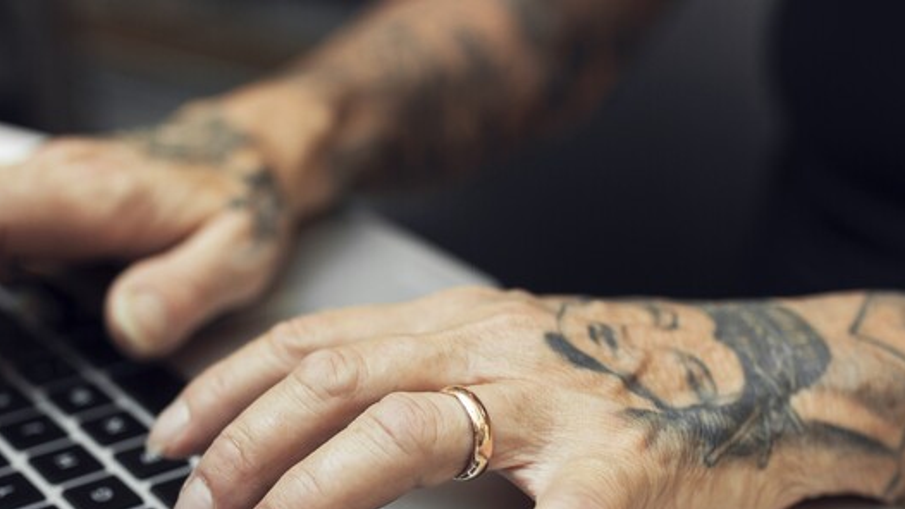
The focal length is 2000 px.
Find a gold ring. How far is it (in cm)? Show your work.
Pixel: (477, 432)
Edges: (467, 387), (479, 475)
Apparent size = √((479 - 467)² + (475 - 387)²) = 89 px
Physical size ≈ 2.1 cm
Depth = focal length · physical size / apparent size = 2000 · 2.1 / 89 = 47.2 cm
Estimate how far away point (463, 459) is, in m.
0.474
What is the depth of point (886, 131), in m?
0.673
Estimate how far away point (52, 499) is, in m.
0.499
